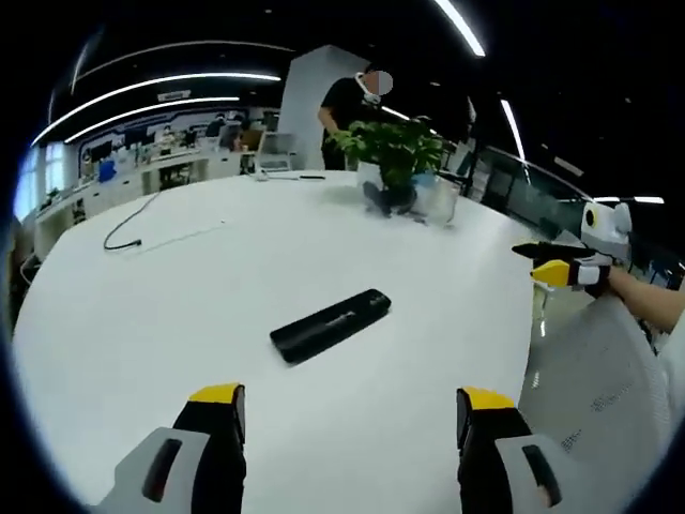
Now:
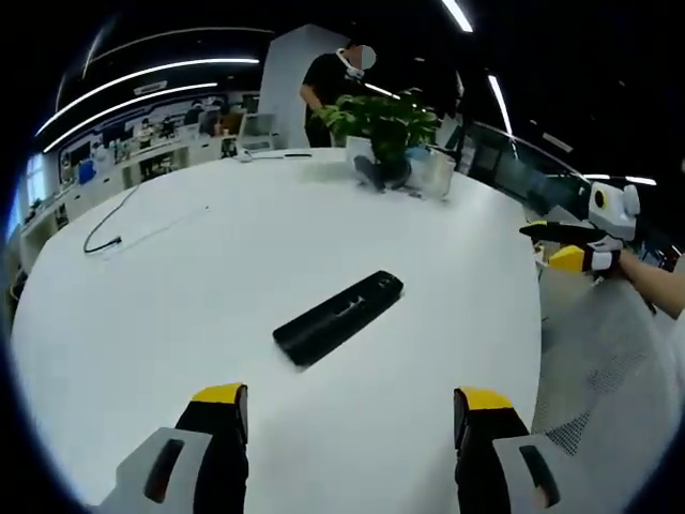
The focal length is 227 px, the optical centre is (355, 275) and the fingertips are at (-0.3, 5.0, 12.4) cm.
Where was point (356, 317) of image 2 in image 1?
[345, 327]
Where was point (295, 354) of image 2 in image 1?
[288, 354]
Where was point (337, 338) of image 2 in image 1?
[327, 342]
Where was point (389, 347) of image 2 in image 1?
[372, 355]
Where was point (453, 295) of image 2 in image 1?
[441, 313]
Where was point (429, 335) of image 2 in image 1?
[411, 347]
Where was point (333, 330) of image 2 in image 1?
[324, 335]
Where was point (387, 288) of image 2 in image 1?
[376, 305]
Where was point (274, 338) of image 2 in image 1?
[271, 339]
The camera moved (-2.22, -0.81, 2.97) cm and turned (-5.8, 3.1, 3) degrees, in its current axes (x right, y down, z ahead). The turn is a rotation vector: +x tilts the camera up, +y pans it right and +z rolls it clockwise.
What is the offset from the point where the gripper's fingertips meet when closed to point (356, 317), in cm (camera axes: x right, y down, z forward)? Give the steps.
In image 1: (345, 327)
Lens distortion: small
Corrected for the turn = (345, 327) rotated by (5.8, -3.1, -3) degrees = (335, 304)
Disparity in x = 335 − 356 = -21 px
Pixels from centre = 335 − 355 = -20 px
Depth = (focal length × move right − pixels from centre × move ahead) / disparity = (227 × (-2.22) − (-20) × 2.97) / (-21) = (-503.94 − (-59.4)) / (-21) = -444.54 / (-21) = 21.2 cm
Right of the camera = (x − centre x) × depth / focal length = (356 − 355) × 21.2 / 227 = 0.1 cm
Down from the camera = (y − centre y) × depth / focal length = (317 − 275) × 21.2 / 227 = 3.9 cm
From the fingertips = (right, down, depth) − fingertips = (0.1, 3.9, 21.2) − (-0.3, 5.0, 12.4) = (0.4, -1.1, 8.8) cm
Would closing now pinch that exact spot? no
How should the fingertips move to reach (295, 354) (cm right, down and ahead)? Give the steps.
In image 1: (288, 354)
Lens distortion: small
Corrected for the turn = (288, 354) rotated by (5.8, -3.1, -3) degrees = (280, 334)
Disparity in y = 334 − 354 = -20 px
Pixels from centre = 334 − 275 = 59 px
Depth = (focal length × move down − pixels from centre × move ahead) / disparity = (227 × (-0.81) − 59 × 2.97) / (-20) = (-183.87 − 175.23) / (-20) = -359.1 / (-20) = 18.0 cm
Right of the camera ≈ -5.0 cm
Down from the camera ≈ 6.7 cm
From the fingertips = (right, down, depth) − fingertips = (-5.0, 6.7, 18.0) − (-0.3, 5.0, 12.4) = (-4.7, 1.7, 5.6) cm
Would closing now pinch that exact spot? no
